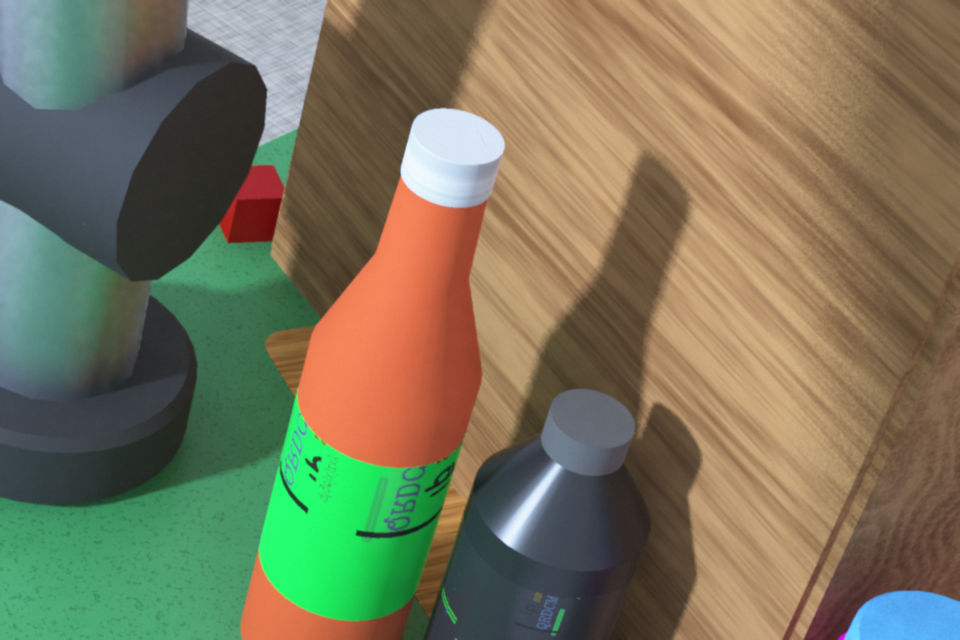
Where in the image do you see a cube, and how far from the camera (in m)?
(255, 207), 1.038 m

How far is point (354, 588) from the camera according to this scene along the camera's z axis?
815 millimetres

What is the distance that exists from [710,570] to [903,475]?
9.6cm

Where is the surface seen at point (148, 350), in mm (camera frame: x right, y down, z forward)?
(-132, 12, 921)

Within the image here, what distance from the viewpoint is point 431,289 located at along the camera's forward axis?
751 millimetres

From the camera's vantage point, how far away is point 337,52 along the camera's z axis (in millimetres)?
966

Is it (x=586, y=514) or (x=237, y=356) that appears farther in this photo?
(x=237, y=356)

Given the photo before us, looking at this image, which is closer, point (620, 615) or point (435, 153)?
point (435, 153)

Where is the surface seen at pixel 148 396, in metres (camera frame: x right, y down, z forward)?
(-0.129, 0.030, 0.900)

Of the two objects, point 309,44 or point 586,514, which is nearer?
point 586,514

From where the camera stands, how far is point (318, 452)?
786mm

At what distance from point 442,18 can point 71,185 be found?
0.17 metres

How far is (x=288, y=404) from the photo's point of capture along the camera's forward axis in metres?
0.97

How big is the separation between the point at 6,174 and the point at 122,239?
0.162 ft

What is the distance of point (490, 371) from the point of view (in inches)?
36.02

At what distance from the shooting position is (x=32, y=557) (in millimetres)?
868

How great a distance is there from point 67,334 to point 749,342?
0.850ft

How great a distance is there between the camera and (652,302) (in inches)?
32.31
